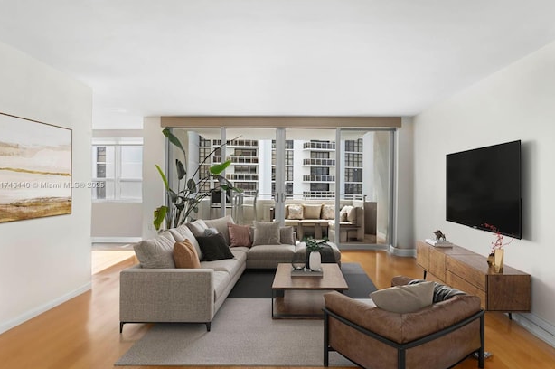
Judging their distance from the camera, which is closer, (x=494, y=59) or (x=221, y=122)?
(x=494, y=59)

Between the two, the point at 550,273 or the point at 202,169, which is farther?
the point at 202,169

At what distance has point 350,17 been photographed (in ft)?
9.69

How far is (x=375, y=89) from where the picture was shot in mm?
5241

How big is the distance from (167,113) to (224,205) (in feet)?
6.75

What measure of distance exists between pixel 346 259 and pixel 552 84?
167 inches

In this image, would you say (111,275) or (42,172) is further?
(111,275)

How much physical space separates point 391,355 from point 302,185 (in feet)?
17.9

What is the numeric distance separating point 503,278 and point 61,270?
468cm

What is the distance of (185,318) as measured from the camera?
341cm

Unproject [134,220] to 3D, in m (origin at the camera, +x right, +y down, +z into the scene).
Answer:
(-3.21, 0.80, 8.53)

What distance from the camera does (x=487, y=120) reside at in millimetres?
4521

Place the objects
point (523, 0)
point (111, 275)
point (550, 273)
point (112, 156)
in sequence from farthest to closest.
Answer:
point (112, 156) → point (111, 275) → point (550, 273) → point (523, 0)

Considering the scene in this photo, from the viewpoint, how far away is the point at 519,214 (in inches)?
147

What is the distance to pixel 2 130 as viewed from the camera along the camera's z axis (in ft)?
11.7

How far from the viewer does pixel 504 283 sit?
3559 millimetres

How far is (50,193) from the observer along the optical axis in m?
4.21

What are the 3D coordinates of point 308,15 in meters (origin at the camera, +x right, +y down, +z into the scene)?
(0.24, -1.29, 2.92)

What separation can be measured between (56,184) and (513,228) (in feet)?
16.1

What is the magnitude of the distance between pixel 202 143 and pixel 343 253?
354 cm

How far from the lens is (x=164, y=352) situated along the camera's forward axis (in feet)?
9.95

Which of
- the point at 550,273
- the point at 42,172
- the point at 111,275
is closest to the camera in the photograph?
the point at 550,273

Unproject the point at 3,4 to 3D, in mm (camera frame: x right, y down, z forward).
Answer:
(-2031, -1328, 2825)
